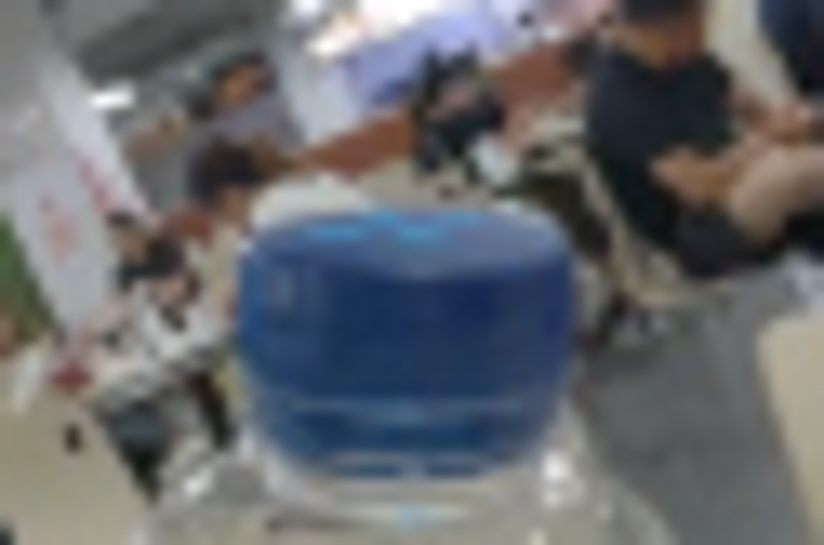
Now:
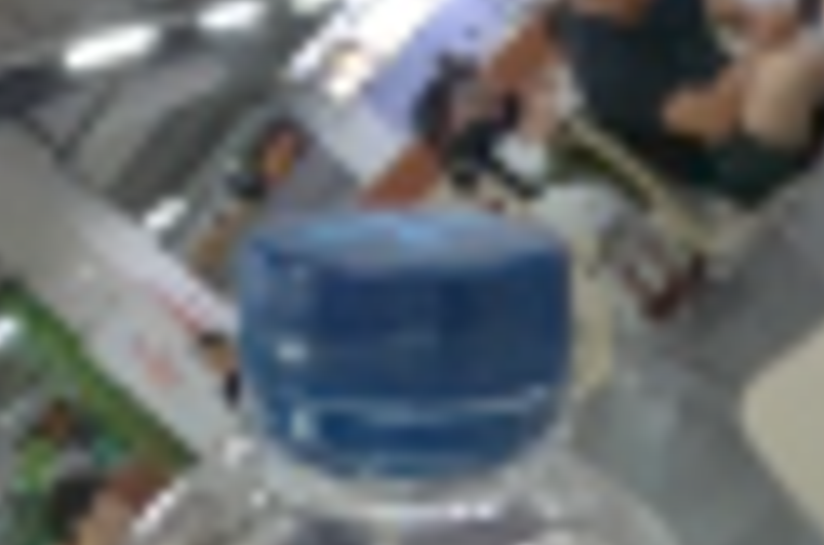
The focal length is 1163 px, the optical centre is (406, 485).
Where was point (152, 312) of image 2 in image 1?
[71, 179]
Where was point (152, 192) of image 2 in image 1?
[114, 70]
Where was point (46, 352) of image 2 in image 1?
out of view
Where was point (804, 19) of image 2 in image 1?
[813, 134]
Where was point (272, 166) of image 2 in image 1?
[230, 92]
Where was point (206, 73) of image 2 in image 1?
out of view
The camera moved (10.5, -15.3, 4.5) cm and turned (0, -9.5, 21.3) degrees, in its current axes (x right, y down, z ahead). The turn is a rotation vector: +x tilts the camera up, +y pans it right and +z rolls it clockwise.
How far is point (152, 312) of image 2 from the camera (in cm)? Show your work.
In image 1: (71, 179)
Lens distortion: too large to triangulate
Depth by eye ≈ 690.7 cm
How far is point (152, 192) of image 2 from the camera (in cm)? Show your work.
In image 1: (114, 70)
Lens distortion: too large to triangulate
Depth by eye ≈ 729.6 cm
